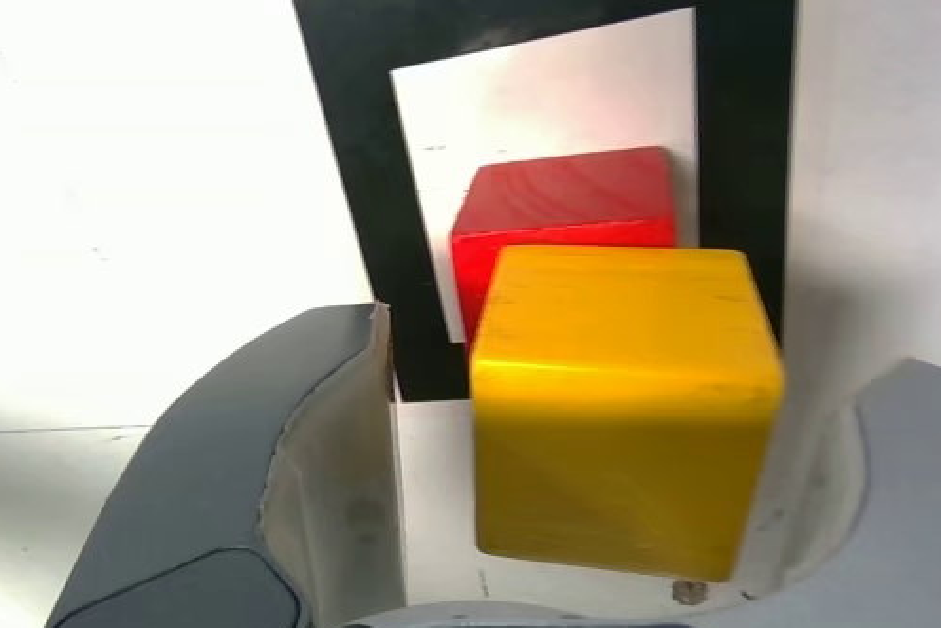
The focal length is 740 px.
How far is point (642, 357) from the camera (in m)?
0.10
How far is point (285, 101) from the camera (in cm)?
17.2
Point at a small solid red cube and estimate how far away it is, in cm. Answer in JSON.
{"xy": [602, 198], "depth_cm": 13.9}
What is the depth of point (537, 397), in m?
0.10
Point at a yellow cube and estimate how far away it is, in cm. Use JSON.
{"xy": [627, 369], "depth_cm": 9.9}
